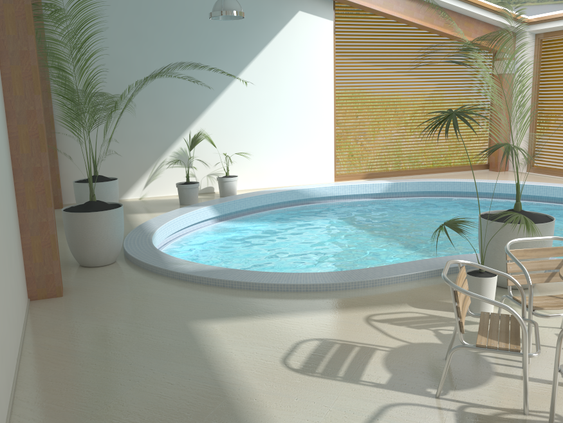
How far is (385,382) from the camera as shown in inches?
142

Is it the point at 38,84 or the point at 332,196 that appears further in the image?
the point at 332,196

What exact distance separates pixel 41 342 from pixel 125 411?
1363 mm

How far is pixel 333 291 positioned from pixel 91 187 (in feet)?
9.73

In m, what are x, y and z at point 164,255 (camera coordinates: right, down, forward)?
(-1.32, 0.50, 6.41)

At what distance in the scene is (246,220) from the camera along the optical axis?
982 cm

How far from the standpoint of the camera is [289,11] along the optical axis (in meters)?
11.1

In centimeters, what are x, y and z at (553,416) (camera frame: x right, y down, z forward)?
(146, 110, 305)

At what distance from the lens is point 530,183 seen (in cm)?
1092

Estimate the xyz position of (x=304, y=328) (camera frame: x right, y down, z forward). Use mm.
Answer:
(183, 920, 4497)

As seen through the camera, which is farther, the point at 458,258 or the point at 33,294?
the point at 458,258

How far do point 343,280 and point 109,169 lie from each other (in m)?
6.43

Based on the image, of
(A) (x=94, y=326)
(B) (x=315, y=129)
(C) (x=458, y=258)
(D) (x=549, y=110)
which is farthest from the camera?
(D) (x=549, y=110)

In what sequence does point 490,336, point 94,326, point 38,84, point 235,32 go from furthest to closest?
point 235,32, point 38,84, point 94,326, point 490,336

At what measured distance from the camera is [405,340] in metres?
4.23

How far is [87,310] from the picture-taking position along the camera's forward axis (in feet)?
16.4

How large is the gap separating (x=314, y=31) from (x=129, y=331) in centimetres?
842

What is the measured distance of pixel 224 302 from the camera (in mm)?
5117

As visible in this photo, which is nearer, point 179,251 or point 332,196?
point 179,251

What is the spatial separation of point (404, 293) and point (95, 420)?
2984mm

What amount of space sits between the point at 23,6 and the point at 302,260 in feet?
13.8

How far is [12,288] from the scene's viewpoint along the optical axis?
13.7 ft

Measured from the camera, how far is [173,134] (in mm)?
10731
